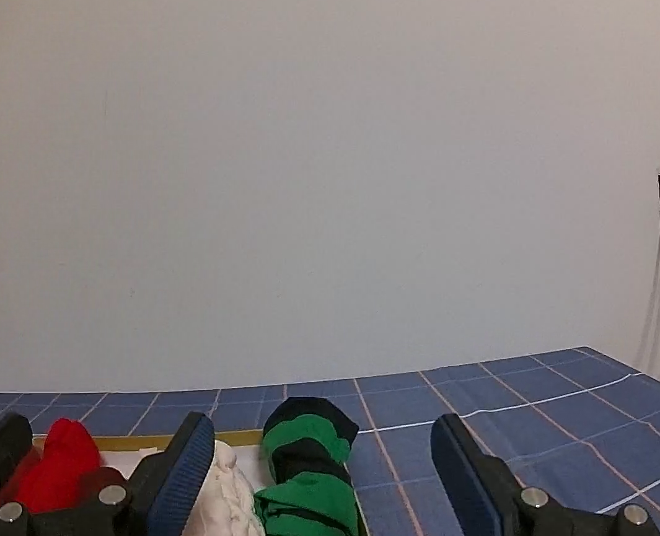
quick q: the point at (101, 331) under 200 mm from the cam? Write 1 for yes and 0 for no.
0
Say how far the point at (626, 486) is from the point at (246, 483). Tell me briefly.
roughly 286 mm
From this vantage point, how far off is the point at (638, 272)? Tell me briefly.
The point at (638, 272) sits about 492 mm away.
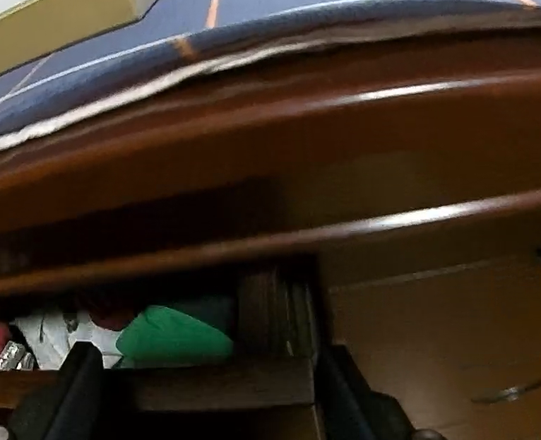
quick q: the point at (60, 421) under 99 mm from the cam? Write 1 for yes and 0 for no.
1
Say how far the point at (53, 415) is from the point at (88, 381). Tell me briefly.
roughly 18 mm
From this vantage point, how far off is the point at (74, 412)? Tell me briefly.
The point at (74, 412) sits about 83 mm away.
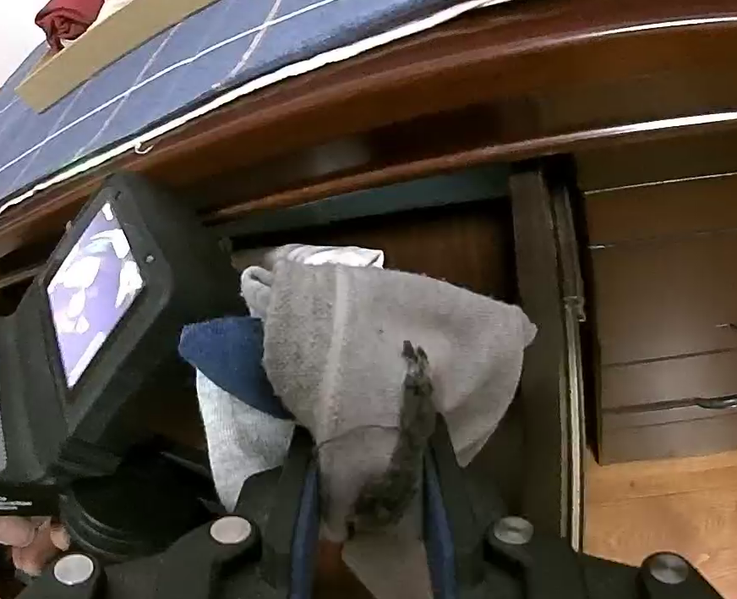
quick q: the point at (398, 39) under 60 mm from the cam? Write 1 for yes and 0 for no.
0
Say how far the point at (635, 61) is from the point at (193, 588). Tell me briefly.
roughly 165 mm
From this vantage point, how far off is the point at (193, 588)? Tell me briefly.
The point at (193, 588) sits about 58 mm away.
